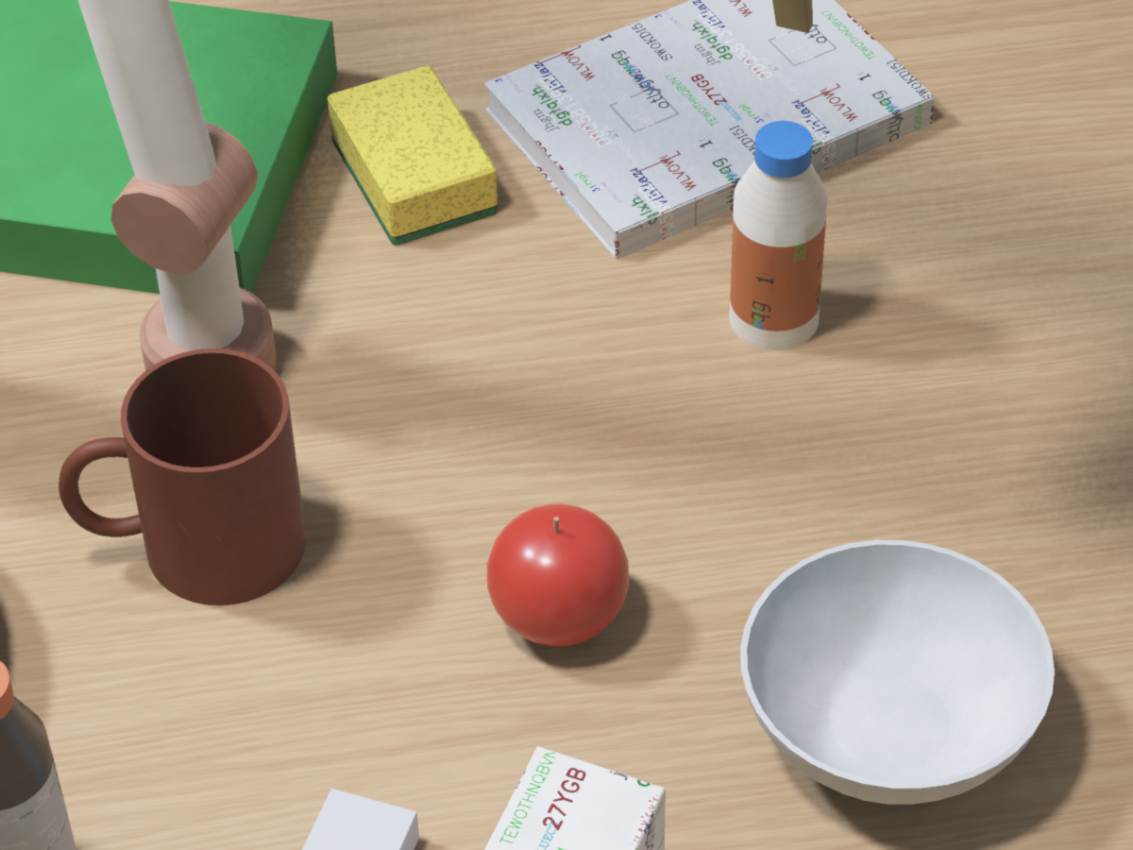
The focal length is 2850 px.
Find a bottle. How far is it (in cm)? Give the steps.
Position in the image: (778, 241)
Opposite edges: (733, 233), (824, 237)
Apparent span = √((824 − 733)² + (237 − 233)²) = 91 px
Physical span ≈ 4.9 cm
Depth = focal length × physical span ÷ apparent span = 2850 × 4.9 ÷ 91 = 153.5 cm
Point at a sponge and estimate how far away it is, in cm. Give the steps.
Position in the image: (413, 155)
Opposite edges: (358, 186), (466, 123)
Apparent span = √((466 − 358)² + (186 − 123)²) = 125 px
Physical span ≈ 7.2 cm
Depth = focal length × physical span ÷ apparent span = 2850 × 7.2 ÷ 125 = 164.2 cm
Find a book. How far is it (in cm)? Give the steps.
Position in the image: (698, 110)
Opposite edges: (542, 174), (869, 34)
Apparent span = √((869 − 542)² + (174 − 34)²) = 356 px
Physical span ≈ 22.1 cm
Depth = focal length × physical span ÷ apparent span = 2850 × 22.1 ÷ 356 = 176.9 cm
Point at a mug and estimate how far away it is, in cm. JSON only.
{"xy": [209, 510], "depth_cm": 139.6}
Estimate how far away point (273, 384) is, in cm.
142.1
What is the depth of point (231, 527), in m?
1.41
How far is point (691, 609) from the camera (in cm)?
144.5
